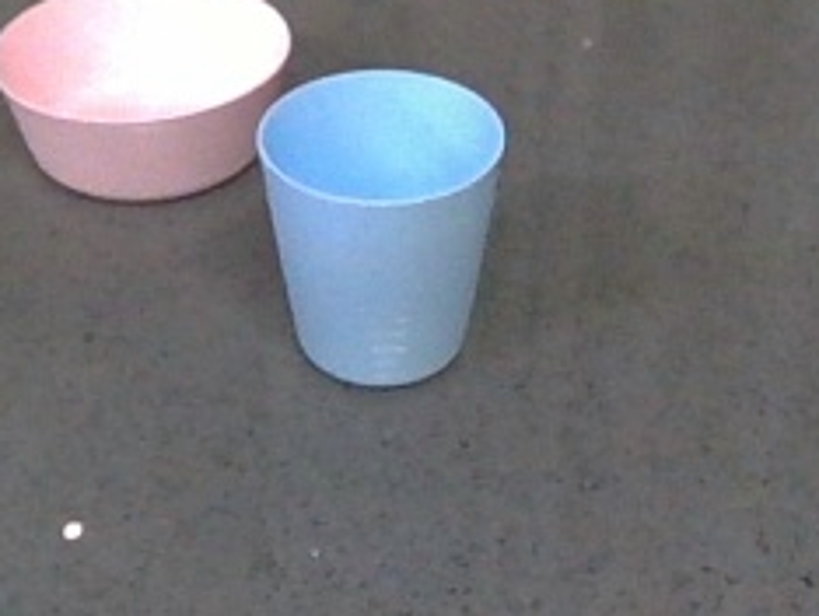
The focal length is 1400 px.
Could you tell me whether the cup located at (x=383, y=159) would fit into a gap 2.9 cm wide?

nope

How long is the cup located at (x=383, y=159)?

10.3 cm

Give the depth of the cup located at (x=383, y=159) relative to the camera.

47.3 cm

